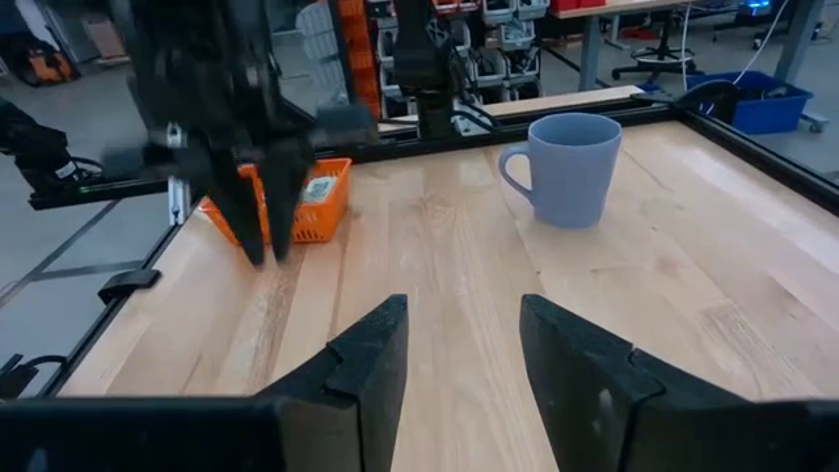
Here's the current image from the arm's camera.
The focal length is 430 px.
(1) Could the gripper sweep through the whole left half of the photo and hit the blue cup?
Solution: No
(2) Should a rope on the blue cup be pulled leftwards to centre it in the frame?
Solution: Yes
